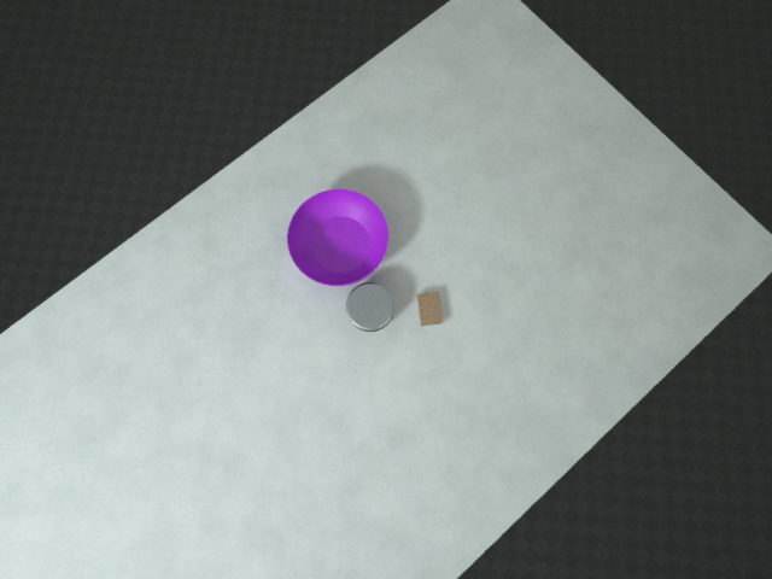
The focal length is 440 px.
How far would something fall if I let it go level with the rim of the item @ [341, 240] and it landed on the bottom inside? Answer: 4.5 centimetres.
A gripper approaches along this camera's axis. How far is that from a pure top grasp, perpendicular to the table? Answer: 11°.
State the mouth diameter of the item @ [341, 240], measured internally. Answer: 17.3 centimetres.
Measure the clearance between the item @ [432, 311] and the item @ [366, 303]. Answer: 4.3 centimetres.
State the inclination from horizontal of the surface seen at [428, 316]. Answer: 0°.
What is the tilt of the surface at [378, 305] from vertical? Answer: 90°.
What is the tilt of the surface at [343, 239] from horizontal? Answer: 0°.
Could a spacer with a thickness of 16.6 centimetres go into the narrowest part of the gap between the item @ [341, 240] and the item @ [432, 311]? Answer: No.
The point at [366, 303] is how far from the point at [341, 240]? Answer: 13.5 centimetres.
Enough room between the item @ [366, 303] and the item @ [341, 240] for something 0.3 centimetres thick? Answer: Yes.
